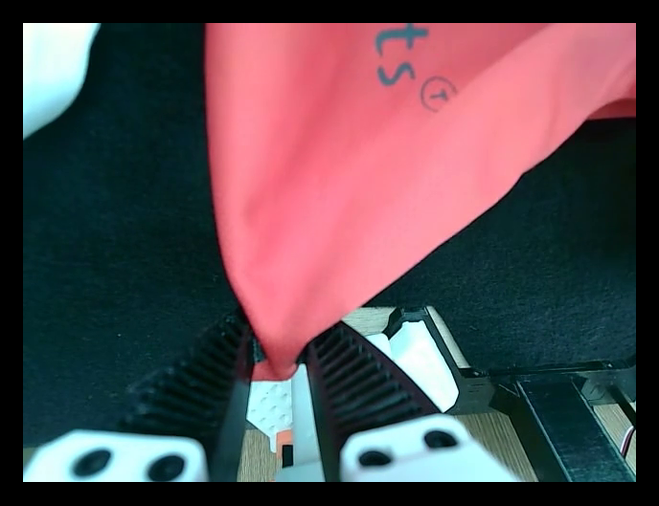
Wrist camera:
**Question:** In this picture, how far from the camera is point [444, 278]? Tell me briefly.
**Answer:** 212 millimetres from the camera.

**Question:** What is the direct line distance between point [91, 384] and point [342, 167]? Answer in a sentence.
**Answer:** The distance is about 180 millimetres.

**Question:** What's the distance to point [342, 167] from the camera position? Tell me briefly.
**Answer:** Approximately 144 millimetres.

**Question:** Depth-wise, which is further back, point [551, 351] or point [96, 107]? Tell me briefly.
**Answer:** Point [551, 351], I'd say.

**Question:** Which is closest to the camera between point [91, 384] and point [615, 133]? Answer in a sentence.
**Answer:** That's point [615, 133].

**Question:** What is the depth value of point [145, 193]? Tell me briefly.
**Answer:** Somewhere near 173 millimetres.

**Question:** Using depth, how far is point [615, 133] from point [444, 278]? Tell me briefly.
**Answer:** About 92 millimetres, straight-line.

